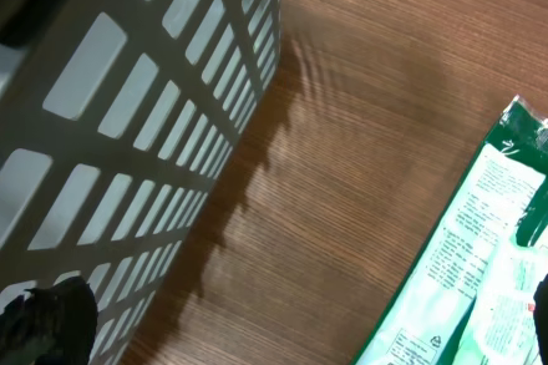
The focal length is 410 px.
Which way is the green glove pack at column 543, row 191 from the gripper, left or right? With respect to the fingers, the green glove pack at column 543, row 191 is located on the right.
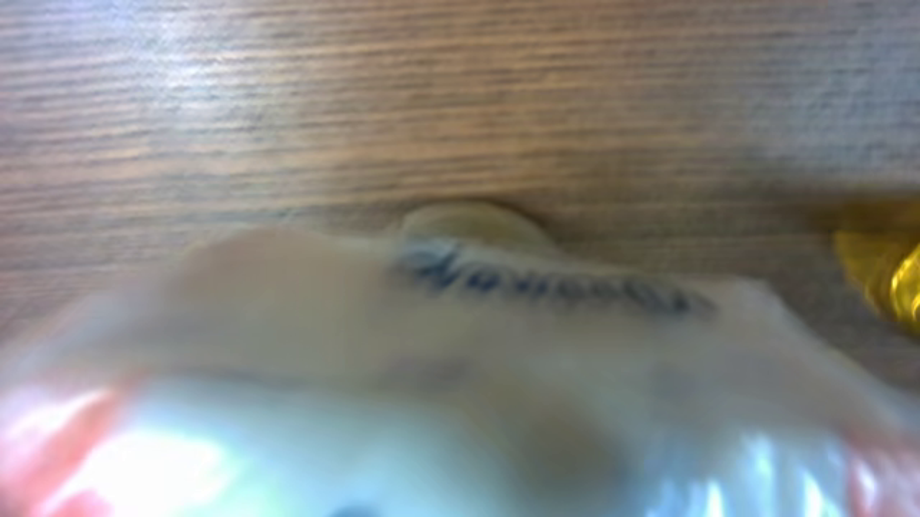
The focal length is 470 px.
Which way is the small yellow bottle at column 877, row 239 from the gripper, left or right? With respect to the fingers, the small yellow bottle at column 877, row 239 is located on the right.
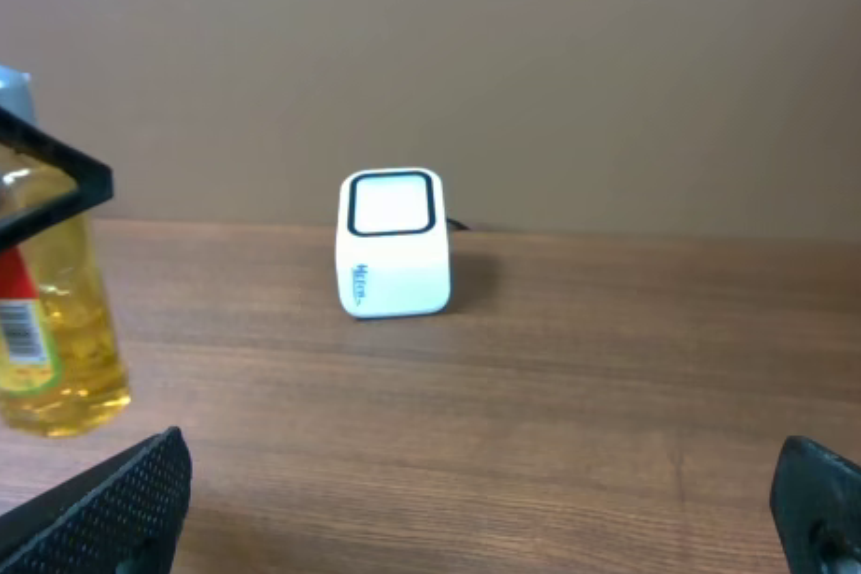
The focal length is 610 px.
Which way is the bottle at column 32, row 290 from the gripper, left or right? With respect to the fingers, the bottle at column 32, row 290 is located on the left.
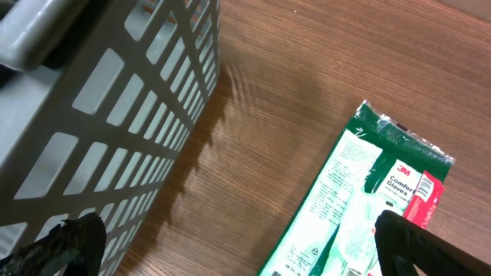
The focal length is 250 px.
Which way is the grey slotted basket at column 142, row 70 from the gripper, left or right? With respect to the fingers, the grey slotted basket at column 142, row 70 is located on the left.
